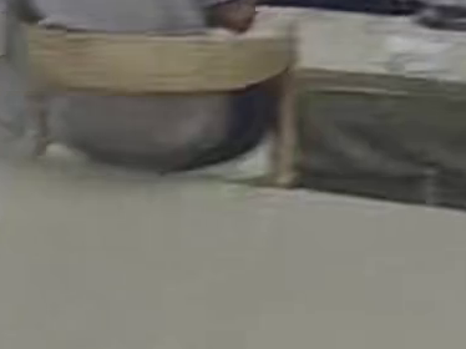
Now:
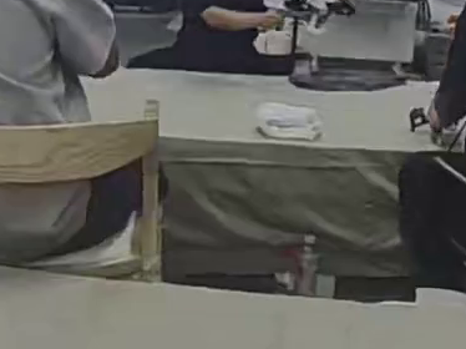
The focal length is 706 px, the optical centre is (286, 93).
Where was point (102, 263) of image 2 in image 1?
[241, 174]
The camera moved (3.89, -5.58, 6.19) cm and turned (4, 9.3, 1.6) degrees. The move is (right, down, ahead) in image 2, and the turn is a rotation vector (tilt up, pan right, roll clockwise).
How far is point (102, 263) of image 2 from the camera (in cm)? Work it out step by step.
Match in image 1: (241, 174)
Lens distortion: too large to triangulate
Depth ≈ 122.1 cm
